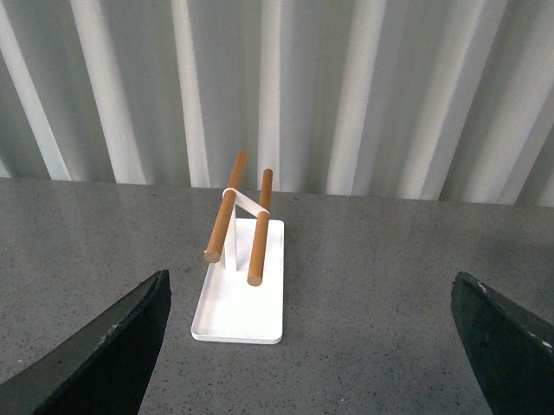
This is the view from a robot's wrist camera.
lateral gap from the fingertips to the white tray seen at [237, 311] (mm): left by 57
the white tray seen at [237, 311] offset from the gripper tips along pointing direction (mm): 238
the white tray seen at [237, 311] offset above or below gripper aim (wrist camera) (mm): down by 258
